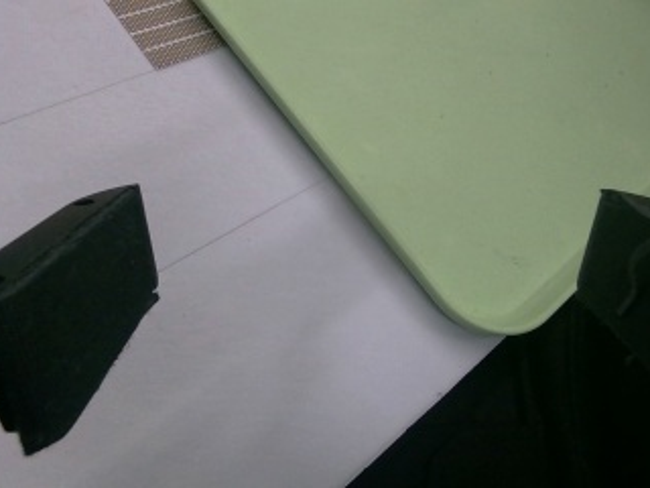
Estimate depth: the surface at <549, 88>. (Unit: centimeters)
26.2cm.
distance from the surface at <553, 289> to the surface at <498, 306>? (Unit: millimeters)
They're about 29mm apart.
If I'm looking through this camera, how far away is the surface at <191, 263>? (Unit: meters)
0.178m.
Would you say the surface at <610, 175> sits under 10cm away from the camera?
no
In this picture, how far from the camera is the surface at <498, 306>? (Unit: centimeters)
Close to 19.6cm.
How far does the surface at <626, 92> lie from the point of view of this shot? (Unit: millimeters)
About 276mm from the camera.
